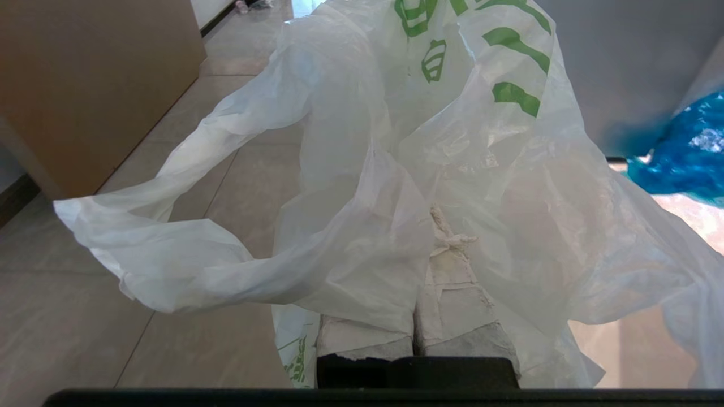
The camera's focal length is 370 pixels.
Looking through the camera, the spot at pixel (153,21) is about 1.47 m away.
From the lens, the spot at pixel (192,98) is about 1.67 m away.
The spot at pixel (165,85) and the spot at pixel (173,23) sit about 0.30 m from each other.
The picture puts the spot at pixel (157,73) at a depth of 1.50 m.
